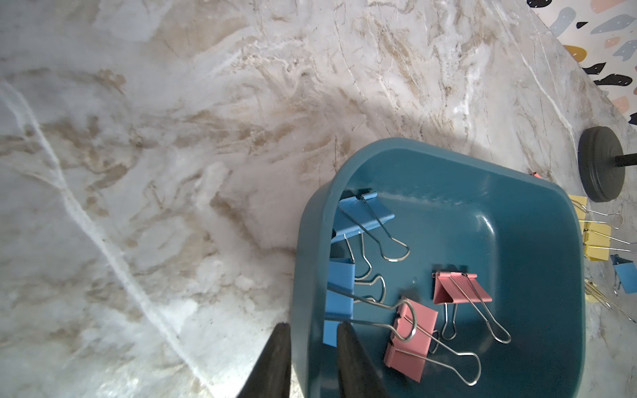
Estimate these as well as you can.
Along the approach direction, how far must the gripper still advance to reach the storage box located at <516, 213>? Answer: Still 115 millimetres.
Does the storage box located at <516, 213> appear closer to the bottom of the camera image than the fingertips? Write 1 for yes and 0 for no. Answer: 0.
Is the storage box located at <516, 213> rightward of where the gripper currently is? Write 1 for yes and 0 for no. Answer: 1
